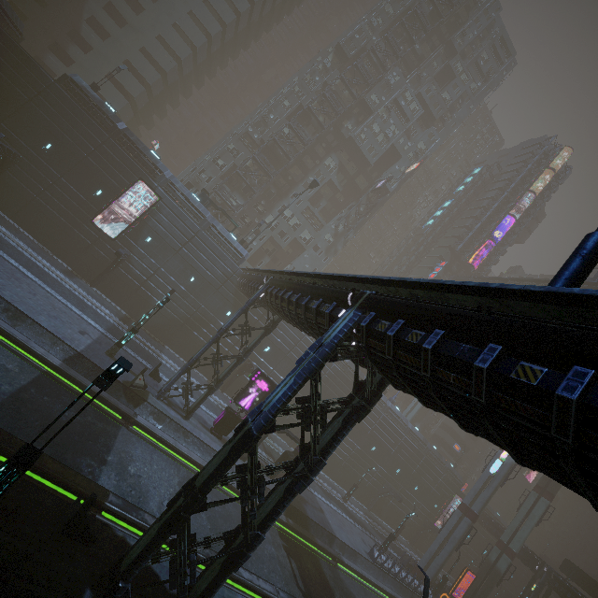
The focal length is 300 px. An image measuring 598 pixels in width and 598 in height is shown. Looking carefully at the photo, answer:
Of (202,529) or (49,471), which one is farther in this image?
(202,529)

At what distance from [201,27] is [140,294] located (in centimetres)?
4140

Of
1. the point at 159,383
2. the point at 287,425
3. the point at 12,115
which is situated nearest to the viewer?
the point at 287,425

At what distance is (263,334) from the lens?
23.4 m

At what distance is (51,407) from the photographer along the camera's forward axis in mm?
14406

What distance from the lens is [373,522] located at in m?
41.0

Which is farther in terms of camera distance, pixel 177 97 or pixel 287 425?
pixel 177 97

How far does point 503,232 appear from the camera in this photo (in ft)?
212

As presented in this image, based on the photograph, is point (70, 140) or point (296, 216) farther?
point (296, 216)

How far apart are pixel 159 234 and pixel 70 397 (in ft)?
66.4

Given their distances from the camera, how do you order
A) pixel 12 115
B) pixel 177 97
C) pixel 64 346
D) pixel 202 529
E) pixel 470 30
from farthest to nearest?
1. pixel 470 30
2. pixel 177 97
3. pixel 12 115
4. pixel 64 346
5. pixel 202 529

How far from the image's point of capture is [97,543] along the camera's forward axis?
955cm

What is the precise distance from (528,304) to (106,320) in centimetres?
2904

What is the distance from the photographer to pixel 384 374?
31.5 feet

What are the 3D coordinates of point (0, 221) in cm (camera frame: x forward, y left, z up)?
(2536, 2532, 654)

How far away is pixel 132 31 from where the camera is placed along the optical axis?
4100 cm

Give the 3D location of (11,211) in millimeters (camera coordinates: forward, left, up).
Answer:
(27812, 26726, 8126)

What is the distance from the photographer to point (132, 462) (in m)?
15.6

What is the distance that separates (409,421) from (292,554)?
35.2 metres

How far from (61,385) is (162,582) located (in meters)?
12.1

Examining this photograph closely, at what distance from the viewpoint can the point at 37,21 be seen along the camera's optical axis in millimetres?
37500

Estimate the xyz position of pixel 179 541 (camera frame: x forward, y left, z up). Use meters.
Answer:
(8.93, 3.56, -7.24)

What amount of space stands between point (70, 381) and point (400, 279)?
18312 mm
